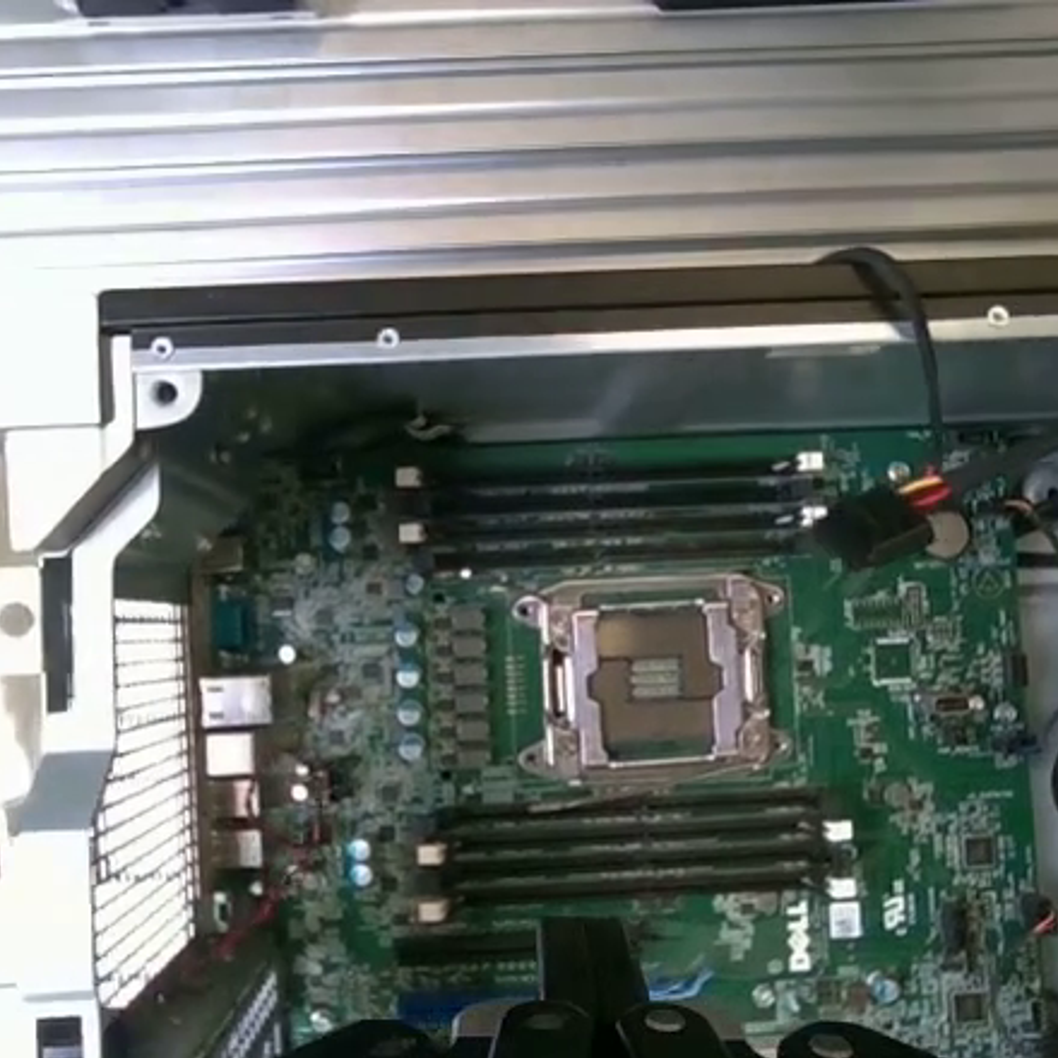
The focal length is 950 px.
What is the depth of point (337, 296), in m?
0.209
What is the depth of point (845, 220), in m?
0.384
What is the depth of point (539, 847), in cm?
35.3
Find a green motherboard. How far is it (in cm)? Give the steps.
Position in the image: (575, 674)
Edges: (259, 779), (1023, 754)
Apparent size = √((1023 − 259)² + (779 − 754)²) = 764 px
Real size ≈ 28.9 cm
Depth = focal length × real size / apparent size = 950 × 28.9 / 764 = 35.9 cm
